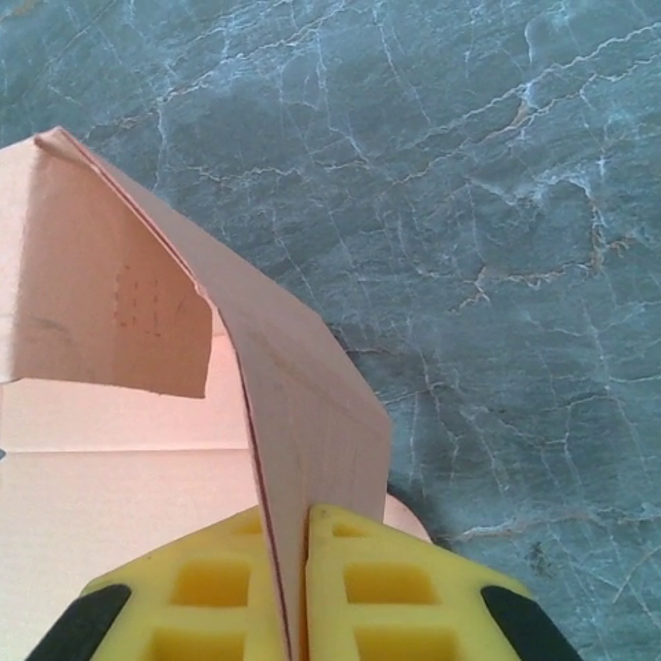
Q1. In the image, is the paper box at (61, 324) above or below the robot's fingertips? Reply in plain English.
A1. The paper box at (61, 324) appears above the robot's fingertips in the image.

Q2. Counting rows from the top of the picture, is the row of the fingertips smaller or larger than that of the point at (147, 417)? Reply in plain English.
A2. The row number is larger for the fingertips.

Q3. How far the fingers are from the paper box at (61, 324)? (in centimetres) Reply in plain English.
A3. It's 5 cm.

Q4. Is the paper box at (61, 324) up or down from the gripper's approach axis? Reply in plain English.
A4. It's up in the gripper's frame.

